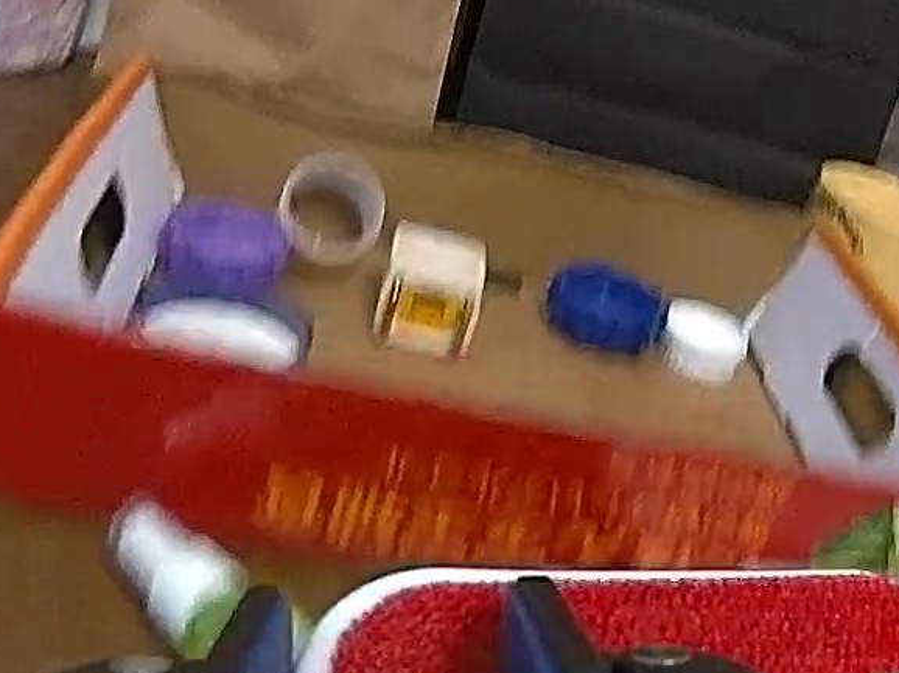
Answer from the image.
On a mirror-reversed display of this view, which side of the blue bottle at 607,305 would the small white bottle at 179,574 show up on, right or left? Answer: right
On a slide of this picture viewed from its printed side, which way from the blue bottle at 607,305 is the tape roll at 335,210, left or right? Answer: left
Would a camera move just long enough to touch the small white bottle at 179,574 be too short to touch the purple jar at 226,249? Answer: yes
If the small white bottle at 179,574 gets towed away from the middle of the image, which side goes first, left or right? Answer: left
